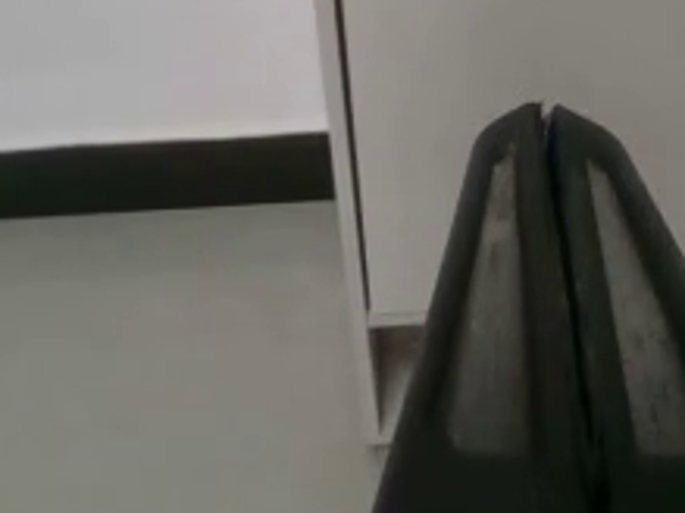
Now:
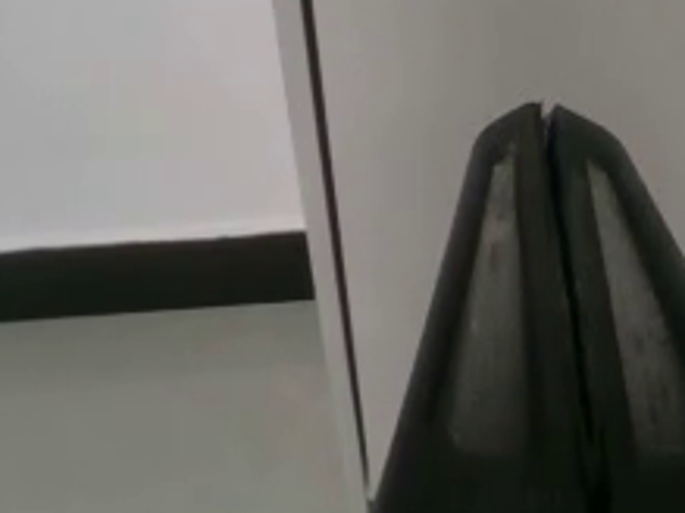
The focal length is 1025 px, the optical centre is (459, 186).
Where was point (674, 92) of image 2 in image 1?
out of view
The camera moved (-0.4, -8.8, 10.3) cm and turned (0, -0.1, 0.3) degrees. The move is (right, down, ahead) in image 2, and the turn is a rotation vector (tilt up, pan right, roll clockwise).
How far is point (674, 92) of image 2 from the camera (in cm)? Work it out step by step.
In image 1: out of view, so can't triangulate
Depth by eye ≈ 41.4 cm
